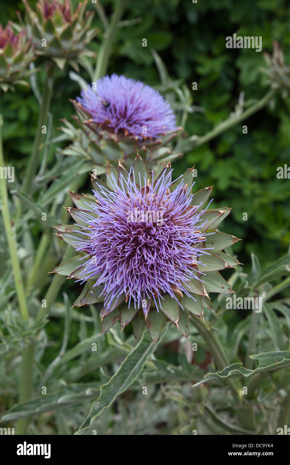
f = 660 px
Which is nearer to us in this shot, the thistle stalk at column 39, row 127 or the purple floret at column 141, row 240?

The purple floret.

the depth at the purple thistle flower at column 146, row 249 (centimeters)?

45.2 cm.

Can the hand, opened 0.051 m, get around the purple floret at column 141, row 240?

No.

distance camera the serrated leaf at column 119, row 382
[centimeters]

47.0 cm.

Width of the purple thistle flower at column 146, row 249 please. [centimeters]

12.4 cm.

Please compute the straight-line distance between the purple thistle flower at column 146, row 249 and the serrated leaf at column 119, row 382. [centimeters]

10.0 cm.

